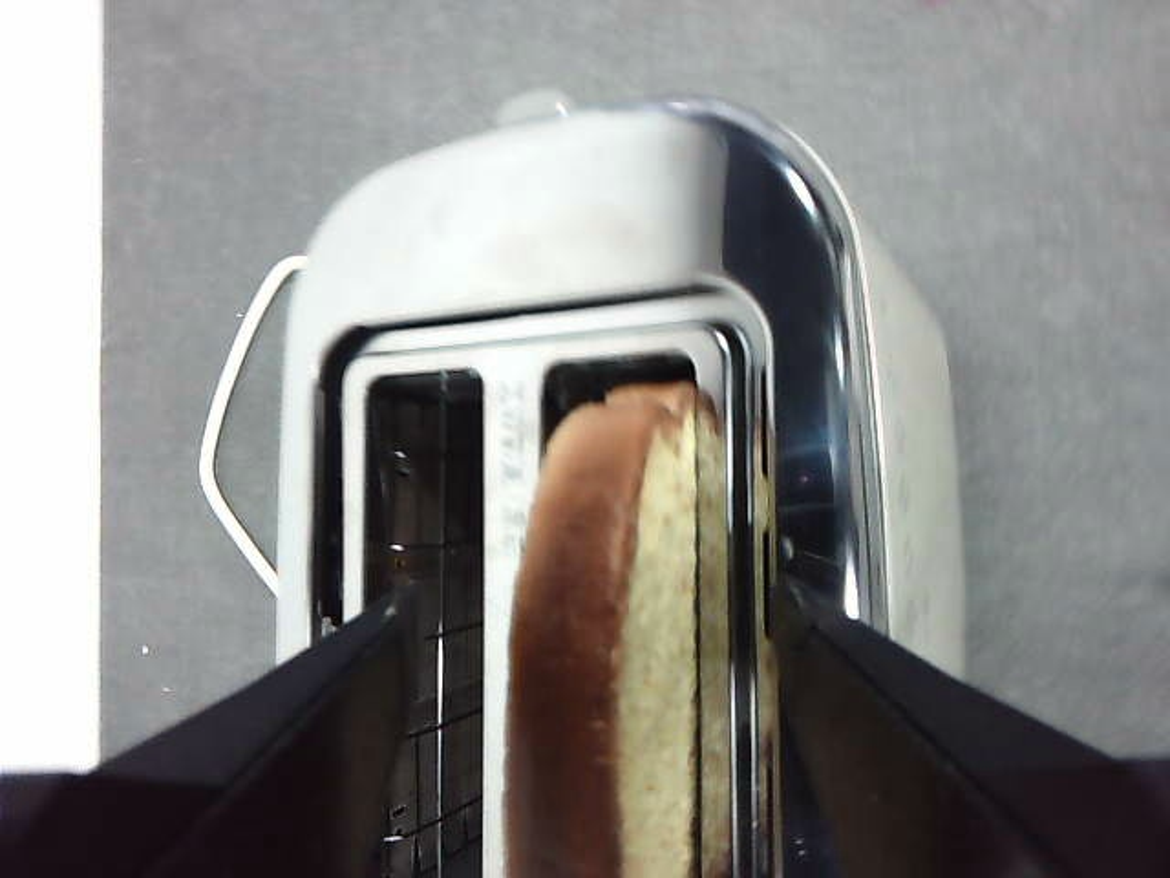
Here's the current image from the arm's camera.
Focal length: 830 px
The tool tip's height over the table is 9.1 inches.
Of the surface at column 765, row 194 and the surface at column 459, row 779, the surface at column 765, row 194 is higher.
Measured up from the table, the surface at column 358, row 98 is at 0.0 inches.
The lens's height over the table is 13.4 inches.
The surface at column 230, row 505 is 0.0 inches above the table.
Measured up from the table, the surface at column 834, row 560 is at 7.1 inches.
